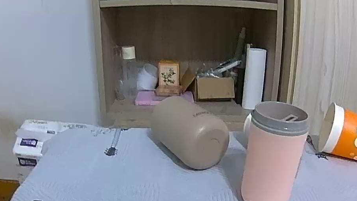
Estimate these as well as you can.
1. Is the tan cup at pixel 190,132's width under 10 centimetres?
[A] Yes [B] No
A
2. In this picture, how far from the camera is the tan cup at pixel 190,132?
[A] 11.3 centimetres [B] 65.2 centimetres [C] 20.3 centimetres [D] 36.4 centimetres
D
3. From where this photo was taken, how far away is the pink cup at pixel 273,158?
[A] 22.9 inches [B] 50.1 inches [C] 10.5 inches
C
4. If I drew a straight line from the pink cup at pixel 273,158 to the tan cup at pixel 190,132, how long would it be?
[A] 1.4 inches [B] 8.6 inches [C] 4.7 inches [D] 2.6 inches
C
